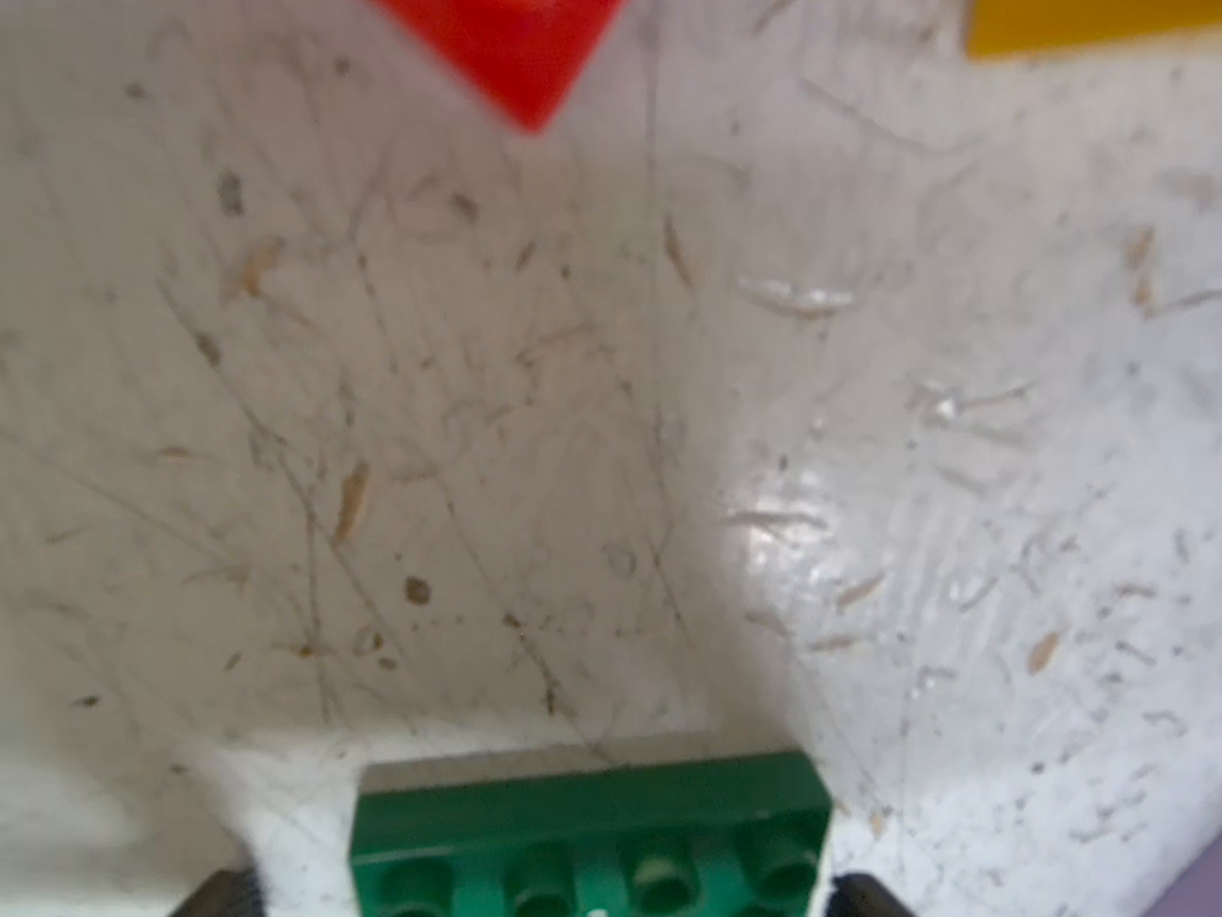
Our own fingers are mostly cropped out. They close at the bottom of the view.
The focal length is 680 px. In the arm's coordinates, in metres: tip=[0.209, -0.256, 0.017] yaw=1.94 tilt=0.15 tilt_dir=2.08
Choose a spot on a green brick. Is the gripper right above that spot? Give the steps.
Green brick: pixel (529, 887)
Going straight down, the gripper lands at: (543, 911)
Error right in the image: about -0.002 m
Error up in the image: about 0.011 m
Image right, in the arm's axes = (cos(yaw), sin(yaw)) = (cos(1.94), sin(1.94)) = (-0.361, 0.933)
Image up, in the arm's axes = (-sin(yaw), cos(yaw)) = (-0.933, -0.361)
Move = error right * image right + error up * image up = -0.002 * (-0.361, 0.933) + 0.011 * (-0.933, -0.361) = (-0.010, -0.006) m
Goal = tip + move = (0.209, -0.256) + (-0.010, -0.006) = (0.199, -0.262) m
Distance to move = sqrt((-0.010)^2 + (-0.006)^2) = 0.012 m
Lined up (within 0.02 m)? 0.012 < 0.02, so yes
